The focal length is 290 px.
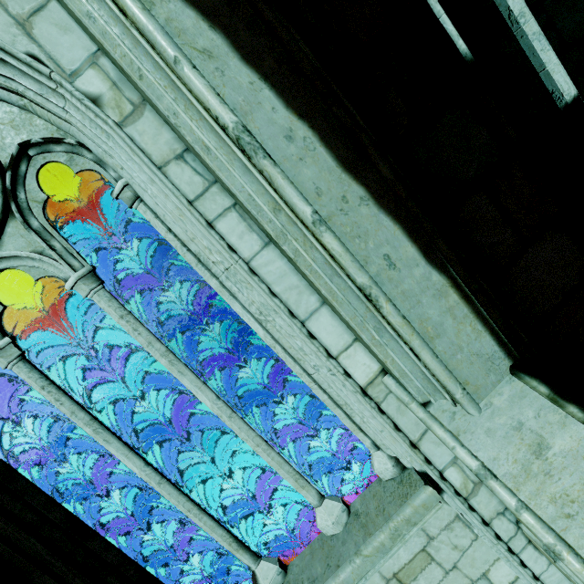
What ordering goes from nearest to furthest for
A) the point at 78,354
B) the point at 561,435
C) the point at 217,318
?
the point at 561,435 → the point at 78,354 → the point at 217,318

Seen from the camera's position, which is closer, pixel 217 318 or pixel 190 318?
pixel 190 318

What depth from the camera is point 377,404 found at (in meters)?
2.26

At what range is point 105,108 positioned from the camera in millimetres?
1856

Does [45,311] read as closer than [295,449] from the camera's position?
Yes

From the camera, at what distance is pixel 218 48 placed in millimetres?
1512

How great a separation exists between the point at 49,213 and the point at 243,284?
6.54m

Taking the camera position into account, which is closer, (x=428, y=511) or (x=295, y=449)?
(x=428, y=511)

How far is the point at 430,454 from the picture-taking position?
7.99 feet

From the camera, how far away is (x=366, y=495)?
9.17 feet

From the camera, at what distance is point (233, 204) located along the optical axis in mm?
2029

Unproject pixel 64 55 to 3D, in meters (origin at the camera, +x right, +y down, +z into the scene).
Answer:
(-1.40, -1.46, 1.80)

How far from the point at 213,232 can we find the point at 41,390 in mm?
1902

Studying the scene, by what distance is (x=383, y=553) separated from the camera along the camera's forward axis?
7.79 ft

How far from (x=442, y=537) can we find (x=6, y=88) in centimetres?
500

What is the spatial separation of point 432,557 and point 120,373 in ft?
12.2

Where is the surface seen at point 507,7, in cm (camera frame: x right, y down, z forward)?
(171, -225, 231)

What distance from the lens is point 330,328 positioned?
2211 mm

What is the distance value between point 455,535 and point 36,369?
395 centimetres

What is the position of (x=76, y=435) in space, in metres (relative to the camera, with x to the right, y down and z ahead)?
(-2.10, 1.40, 2.84)

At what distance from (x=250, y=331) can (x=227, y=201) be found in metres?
8.80

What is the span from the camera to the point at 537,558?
2.71 metres

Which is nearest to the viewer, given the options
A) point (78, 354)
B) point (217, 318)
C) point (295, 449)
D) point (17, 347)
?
point (17, 347)
